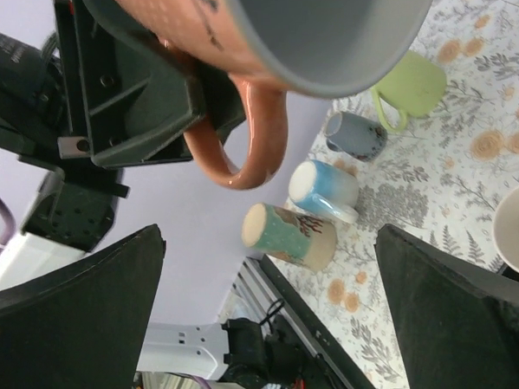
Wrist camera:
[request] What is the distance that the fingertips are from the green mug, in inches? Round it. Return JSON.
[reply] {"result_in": 18}
